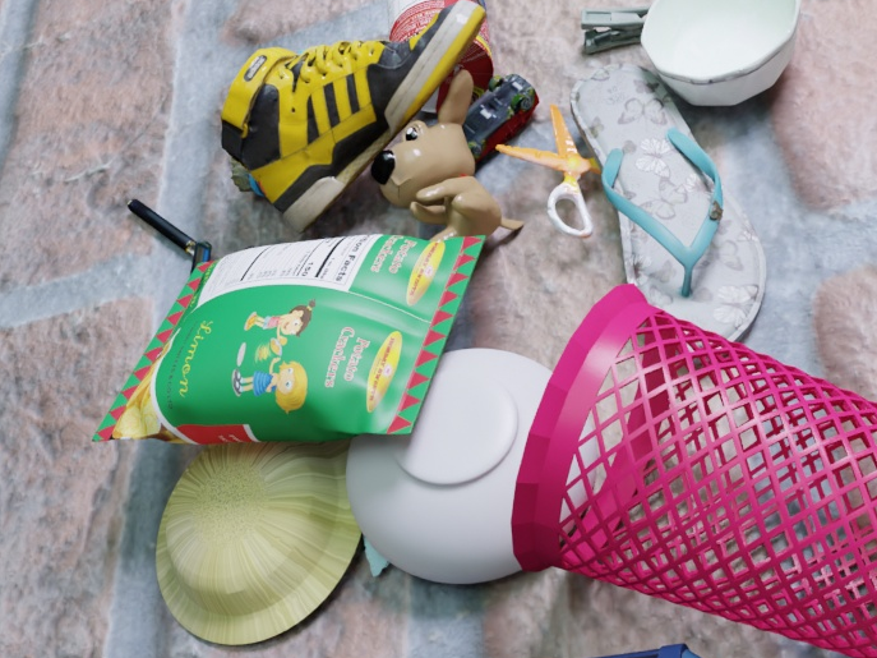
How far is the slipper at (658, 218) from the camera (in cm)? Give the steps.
Opposite edges: (580, 79), (741, 339)
Physical size across the line of sight: about 21.9 cm
Size in pixels = sqrt((741 - 580)^2 + (339 - 79)^2) = 306 px
Focal length: about 1170 px
Distance from the camera = focal length * physical size / size in pixels = 1170 * 21.9 / 306 = 83.7 cm
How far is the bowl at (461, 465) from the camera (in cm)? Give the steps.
Opposite edges: (453, 350), (453, 584)
Physical size across the line of sight: about 15.9 cm
Size in pixels = 584 - 350 = 234 px
Distance from the camera = focal length * physical size / size in pixels = 1170 * 15.9 / 234 = 79.5 cm
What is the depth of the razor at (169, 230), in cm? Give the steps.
Opposite edges: (134, 199), (204, 263)
Physical size across the line of sight: about 8.5 cm
Size in pixels = sqrt((204 - 134)^2 + (263 - 199)^2) = 95 px
Distance from the camera = focal length * physical size / size in pixels = 1170 * 8.5 / 95 = 104.7 cm
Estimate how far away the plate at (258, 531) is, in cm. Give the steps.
Opposite edges: (156, 538), (361, 537)
Physical size across the line of sight: about 14.9 cm
Size in pixels = sqrt((361 - 156)^2 + (538 - 537)^2) = 205 px
Distance from the camera = focal length * physical size / size in pixels = 1170 * 14.9 / 205 = 85.0 cm
